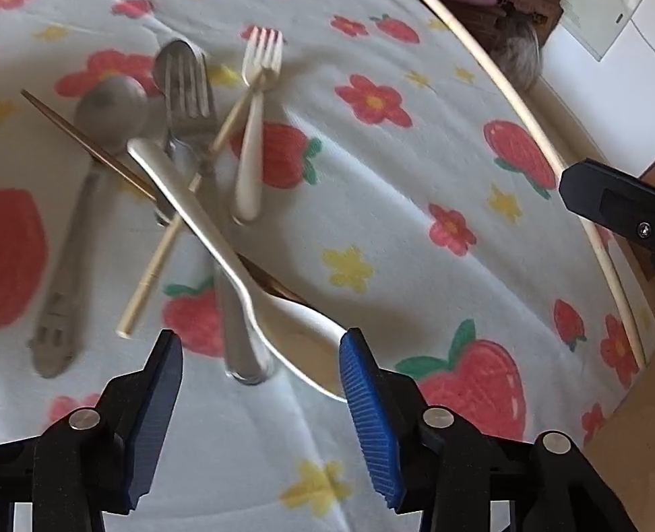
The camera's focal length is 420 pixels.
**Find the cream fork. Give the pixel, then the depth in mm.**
column 253, row 135, 217 millimetres

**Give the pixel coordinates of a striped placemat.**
not in view

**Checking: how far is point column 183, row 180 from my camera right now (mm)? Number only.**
182

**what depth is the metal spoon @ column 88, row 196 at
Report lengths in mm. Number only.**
175

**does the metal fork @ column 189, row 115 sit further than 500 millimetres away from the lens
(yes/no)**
no

